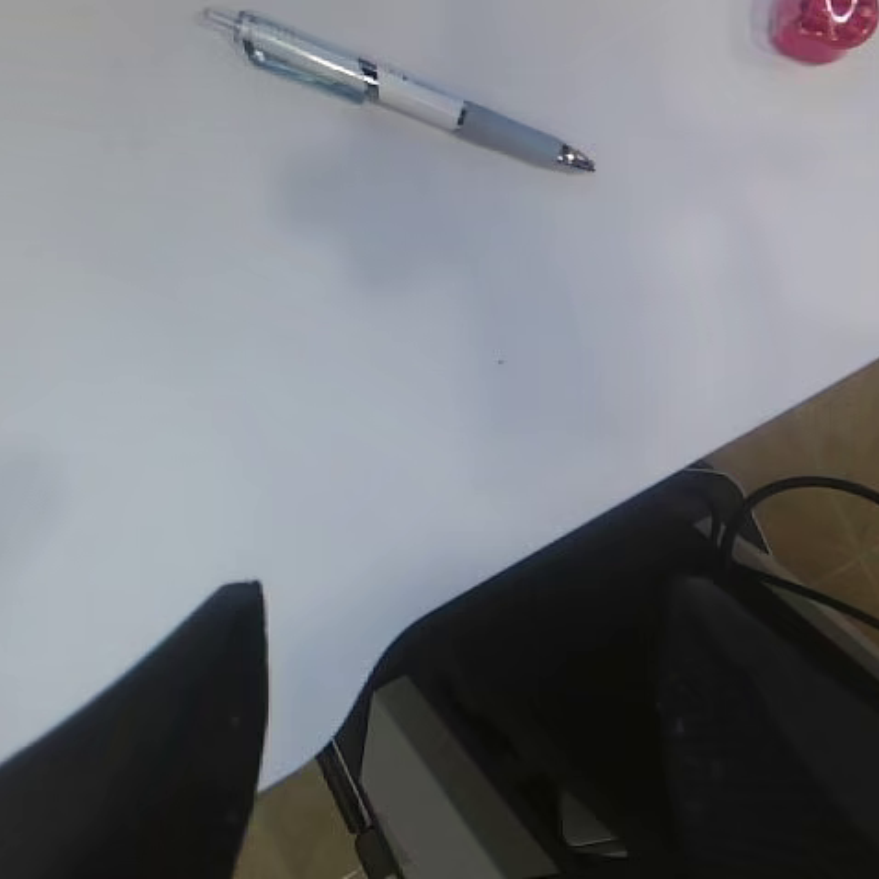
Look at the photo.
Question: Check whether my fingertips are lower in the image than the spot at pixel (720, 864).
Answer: No.

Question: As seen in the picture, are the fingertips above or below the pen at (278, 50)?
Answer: Below.

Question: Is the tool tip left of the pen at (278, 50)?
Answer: No.

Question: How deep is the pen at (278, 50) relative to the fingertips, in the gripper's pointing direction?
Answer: Approx. 24.3 cm.

